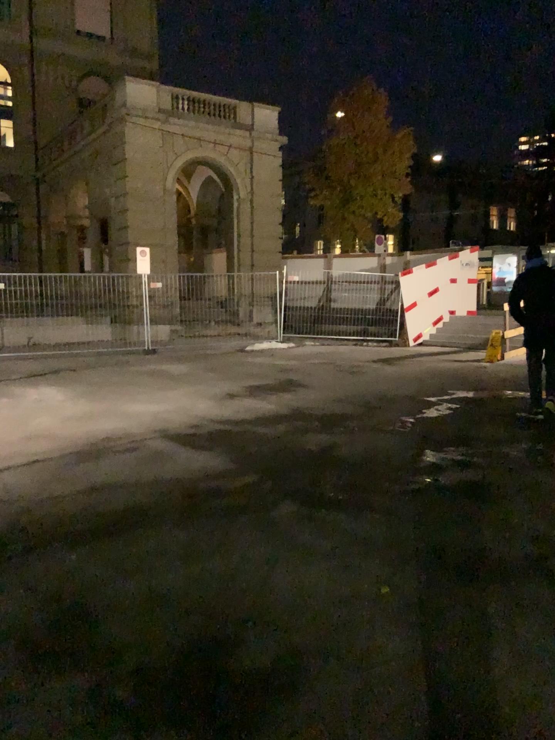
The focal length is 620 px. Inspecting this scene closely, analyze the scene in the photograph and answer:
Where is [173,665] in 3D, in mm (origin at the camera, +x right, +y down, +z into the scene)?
(-393, 1157, 2352)

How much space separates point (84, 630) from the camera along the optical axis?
259 cm

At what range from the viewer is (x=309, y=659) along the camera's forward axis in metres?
2.37

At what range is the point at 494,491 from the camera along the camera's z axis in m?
4.15

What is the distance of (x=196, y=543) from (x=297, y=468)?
58.6 inches

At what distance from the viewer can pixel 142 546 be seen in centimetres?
345

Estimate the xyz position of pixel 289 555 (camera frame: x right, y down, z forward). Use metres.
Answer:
(0.07, 1.03, 3.28)

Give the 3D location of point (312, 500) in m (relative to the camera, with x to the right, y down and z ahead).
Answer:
(0.24, 0.93, 4.13)

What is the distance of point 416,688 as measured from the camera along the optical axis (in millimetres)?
2195

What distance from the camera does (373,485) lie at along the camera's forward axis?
14.4 ft

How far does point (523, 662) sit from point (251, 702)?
1.03 m

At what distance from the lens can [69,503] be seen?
4184mm

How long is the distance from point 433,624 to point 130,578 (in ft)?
4.82

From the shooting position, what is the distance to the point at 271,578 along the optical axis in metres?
3.02

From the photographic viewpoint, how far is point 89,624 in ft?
8.66
